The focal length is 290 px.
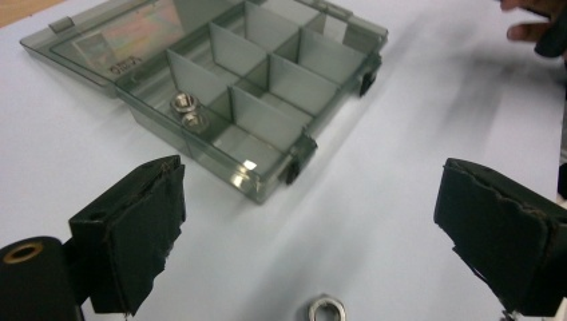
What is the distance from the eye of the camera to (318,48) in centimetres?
25.9

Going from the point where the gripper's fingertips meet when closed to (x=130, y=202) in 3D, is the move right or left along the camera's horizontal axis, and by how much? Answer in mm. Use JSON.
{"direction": "left", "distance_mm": 45}

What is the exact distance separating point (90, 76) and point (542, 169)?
0.392 metres

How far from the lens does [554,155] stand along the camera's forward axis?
0.253m

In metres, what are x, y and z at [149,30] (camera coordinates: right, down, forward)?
(-0.138, -0.134, 0.295)

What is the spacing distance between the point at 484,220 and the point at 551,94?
0.330 m

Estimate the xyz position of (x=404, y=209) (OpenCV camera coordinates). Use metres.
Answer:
(0.088, 0.035, 0.211)

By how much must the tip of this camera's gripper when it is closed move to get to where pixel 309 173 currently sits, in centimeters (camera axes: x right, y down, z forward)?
(1.0, 0.2, 10.7)

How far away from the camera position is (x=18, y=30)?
283mm

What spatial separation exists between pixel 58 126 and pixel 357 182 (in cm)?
23.5

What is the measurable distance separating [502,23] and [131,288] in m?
0.483

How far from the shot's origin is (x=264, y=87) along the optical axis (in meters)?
0.254

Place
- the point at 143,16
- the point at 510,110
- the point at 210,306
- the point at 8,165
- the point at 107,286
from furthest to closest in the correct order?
the point at 143,16 > the point at 510,110 > the point at 8,165 > the point at 210,306 > the point at 107,286

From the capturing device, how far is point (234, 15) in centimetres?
27.2

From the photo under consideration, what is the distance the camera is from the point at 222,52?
0.860ft

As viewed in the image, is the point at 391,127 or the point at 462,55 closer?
the point at 391,127

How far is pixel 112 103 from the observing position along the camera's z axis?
0.241 m

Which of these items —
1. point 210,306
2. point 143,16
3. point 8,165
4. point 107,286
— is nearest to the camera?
point 107,286

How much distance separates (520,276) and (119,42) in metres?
0.334

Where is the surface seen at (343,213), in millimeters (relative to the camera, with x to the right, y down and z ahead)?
(42, 37, 205)

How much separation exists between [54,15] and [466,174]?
15.62 inches

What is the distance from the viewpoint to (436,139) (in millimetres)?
250

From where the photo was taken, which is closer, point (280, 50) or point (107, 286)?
point (107, 286)

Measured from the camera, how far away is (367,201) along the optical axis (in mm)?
211

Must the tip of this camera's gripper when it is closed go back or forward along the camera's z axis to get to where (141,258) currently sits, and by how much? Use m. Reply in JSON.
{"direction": "back", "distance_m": 0.044}

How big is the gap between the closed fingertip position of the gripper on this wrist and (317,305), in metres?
0.087

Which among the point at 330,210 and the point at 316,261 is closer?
the point at 316,261
